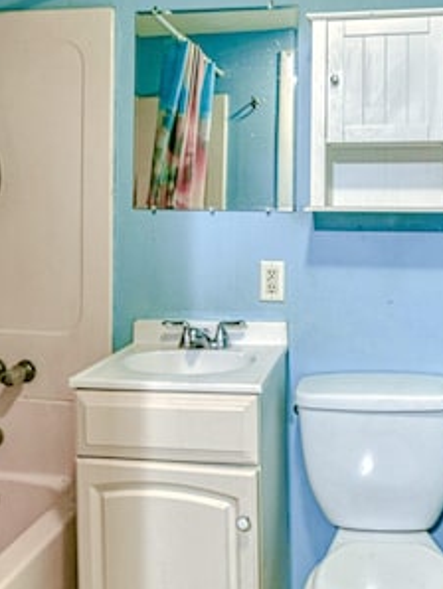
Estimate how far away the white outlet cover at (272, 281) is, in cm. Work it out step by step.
Edge pixels: (273, 260), (272, 302)
Physical span ≈ 13.8 cm
Span in the image = √((273 − 272)² + (302 − 260)²) = 42 px
Focal length ≈ 570 px
Distance from the camera = focal length × physical span / span in the image = 570 × 13.8 / 42 = 187.3 cm
